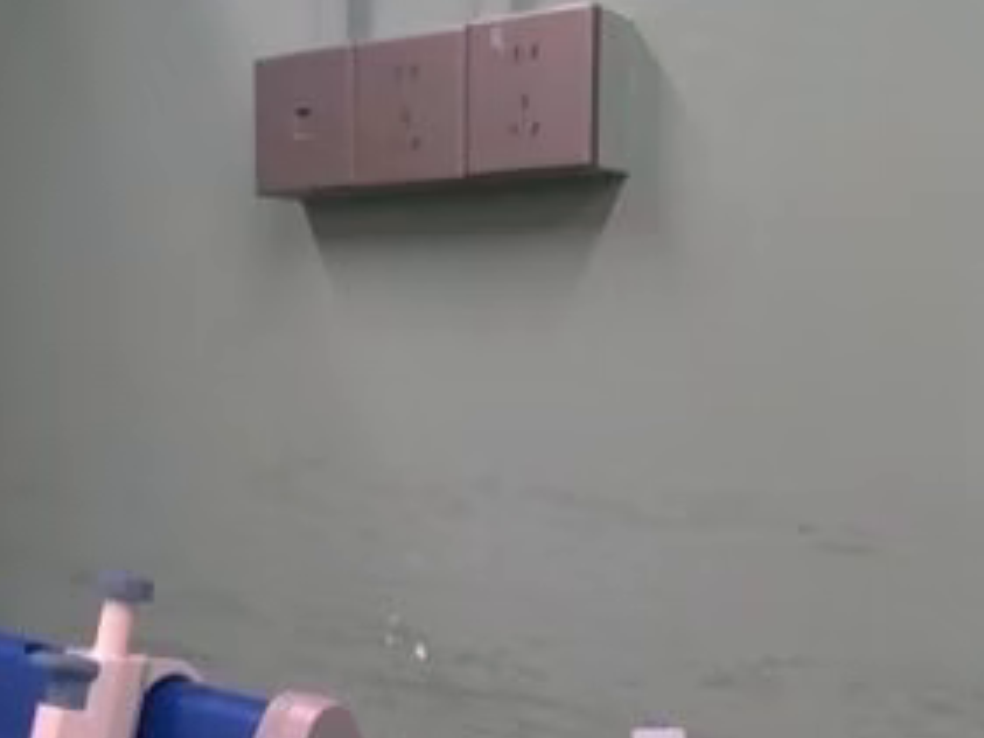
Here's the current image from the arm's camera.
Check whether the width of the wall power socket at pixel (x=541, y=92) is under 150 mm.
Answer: yes
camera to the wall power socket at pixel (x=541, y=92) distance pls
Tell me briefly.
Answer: It's roughly 747 mm from the lens.
